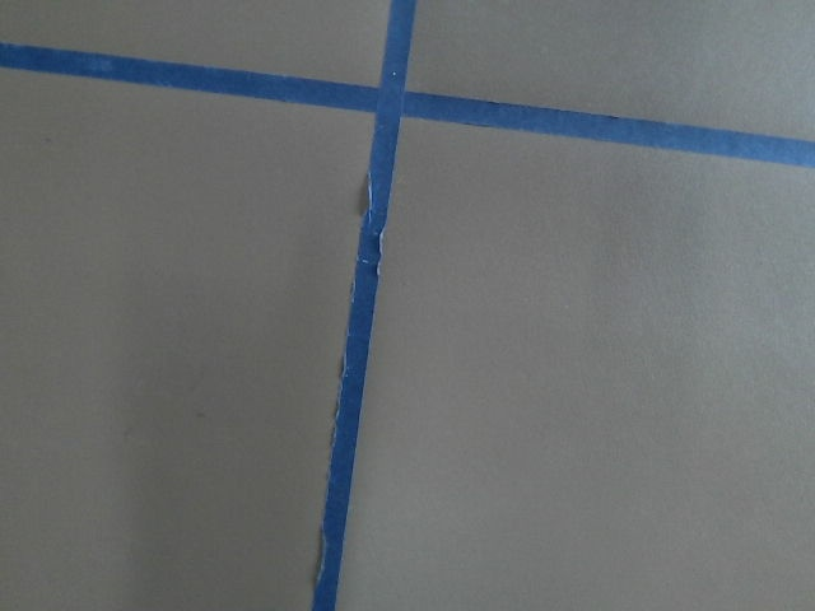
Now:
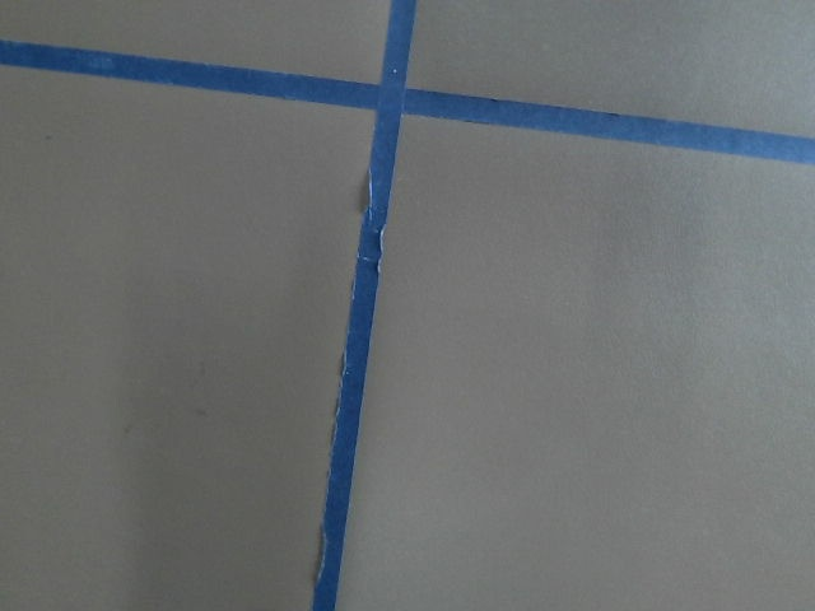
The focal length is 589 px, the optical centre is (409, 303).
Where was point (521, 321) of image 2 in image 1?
[520, 323]
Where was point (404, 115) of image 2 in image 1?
[403, 117]
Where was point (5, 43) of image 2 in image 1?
[5, 46]
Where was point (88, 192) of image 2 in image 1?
[88, 195]
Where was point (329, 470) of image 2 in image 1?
[328, 472]
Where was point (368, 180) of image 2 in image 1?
[368, 182]
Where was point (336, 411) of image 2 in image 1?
[336, 414]
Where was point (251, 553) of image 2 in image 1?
[251, 555]
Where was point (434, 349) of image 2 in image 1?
[434, 351]
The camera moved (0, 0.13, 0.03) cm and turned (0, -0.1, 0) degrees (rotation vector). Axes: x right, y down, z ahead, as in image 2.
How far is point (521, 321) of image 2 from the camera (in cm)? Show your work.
Same point in image 1: (520, 323)
Lens distortion: small
With the camera's turn undone = (520, 323) rotated by (0, 0.1, 0) degrees = (521, 323)
Parallax in y = 323 − 321 = 2 px, too small to triangulate
Estimated depth ≈ 24.8 cm
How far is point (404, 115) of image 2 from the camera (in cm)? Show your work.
Same point in image 1: (403, 117)
Lens distortion: small
With the camera's turn undone = (403, 117) rotated by (0, 0.1, 0) degrees = (404, 117)
Parallax in y = 117 − 115 = 2 px, too small to triangulate
Estimated depth ≈ 24.3 cm
